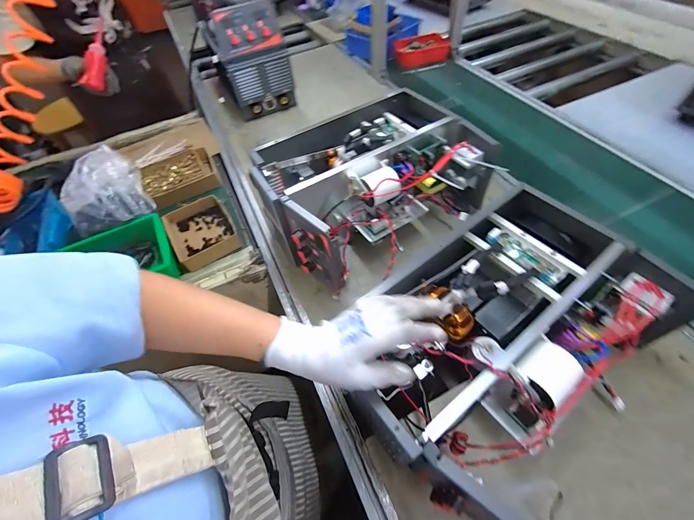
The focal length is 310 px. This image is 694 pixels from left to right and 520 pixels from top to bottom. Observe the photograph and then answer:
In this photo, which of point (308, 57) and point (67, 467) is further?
point (308, 57)

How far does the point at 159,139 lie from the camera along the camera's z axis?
3.456 feet

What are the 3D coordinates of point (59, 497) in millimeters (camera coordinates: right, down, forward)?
(-140, 115, 150)

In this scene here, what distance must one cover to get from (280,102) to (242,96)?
13.6cm

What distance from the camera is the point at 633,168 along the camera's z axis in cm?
82.9

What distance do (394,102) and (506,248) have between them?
473 mm

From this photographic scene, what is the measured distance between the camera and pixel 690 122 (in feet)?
3.053

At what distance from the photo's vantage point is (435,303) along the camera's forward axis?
1.115ft

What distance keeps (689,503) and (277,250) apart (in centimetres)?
79.4

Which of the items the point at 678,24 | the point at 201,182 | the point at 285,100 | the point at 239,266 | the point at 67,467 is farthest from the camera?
the point at 285,100

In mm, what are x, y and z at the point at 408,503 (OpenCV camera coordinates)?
(88, 347, 441)

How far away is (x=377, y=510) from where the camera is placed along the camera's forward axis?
0.453 meters

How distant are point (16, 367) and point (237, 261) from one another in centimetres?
56.3

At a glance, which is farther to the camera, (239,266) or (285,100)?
(285,100)

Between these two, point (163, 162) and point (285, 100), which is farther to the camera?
point (285, 100)

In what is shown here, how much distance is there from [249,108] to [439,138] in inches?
28.96

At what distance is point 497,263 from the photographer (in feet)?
1.600

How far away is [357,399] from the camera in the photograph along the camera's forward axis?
53.9 centimetres

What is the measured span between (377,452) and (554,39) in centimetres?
187.1

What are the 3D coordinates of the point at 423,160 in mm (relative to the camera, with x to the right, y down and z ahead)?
(163, -212, 662)

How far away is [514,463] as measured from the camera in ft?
1.485

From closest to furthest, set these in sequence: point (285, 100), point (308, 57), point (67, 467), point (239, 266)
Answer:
point (67, 467), point (239, 266), point (285, 100), point (308, 57)

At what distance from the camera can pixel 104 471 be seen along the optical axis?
6.50 inches
